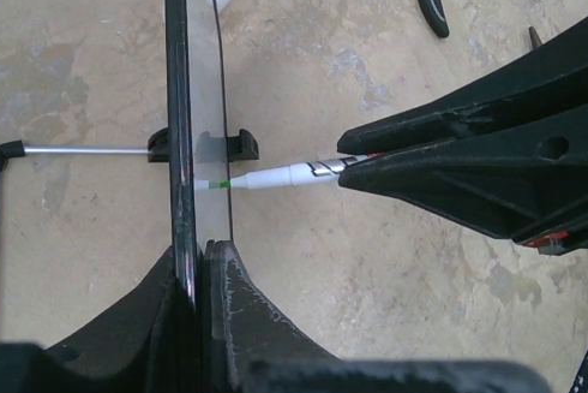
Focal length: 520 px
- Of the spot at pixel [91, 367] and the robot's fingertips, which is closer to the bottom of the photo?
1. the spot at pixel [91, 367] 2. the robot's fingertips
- 1. the spot at pixel [91, 367]
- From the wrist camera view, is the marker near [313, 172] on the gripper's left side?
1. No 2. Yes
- 1. No
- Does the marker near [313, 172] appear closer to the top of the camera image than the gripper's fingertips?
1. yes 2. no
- 1. yes
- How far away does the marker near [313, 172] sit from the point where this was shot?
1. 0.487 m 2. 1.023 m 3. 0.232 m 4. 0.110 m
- 3. 0.232 m
